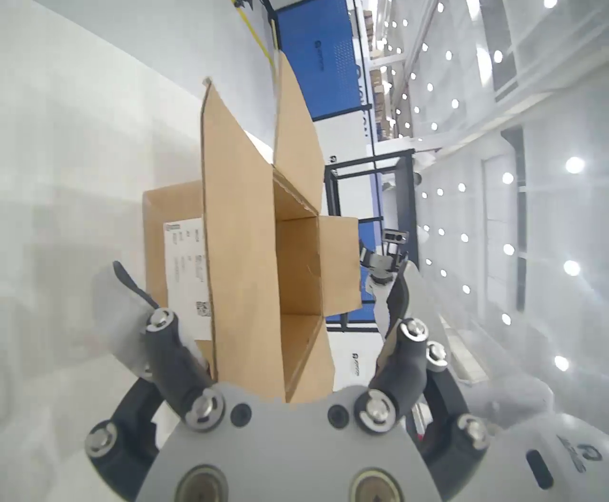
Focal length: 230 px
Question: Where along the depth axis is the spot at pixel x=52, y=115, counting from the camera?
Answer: 0.17m

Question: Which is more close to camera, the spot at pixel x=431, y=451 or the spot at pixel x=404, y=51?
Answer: the spot at pixel x=431, y=451

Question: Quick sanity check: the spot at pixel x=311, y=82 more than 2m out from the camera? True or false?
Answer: true

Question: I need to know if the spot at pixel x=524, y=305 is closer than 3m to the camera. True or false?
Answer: false

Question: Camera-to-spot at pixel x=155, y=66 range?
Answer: 1.03m

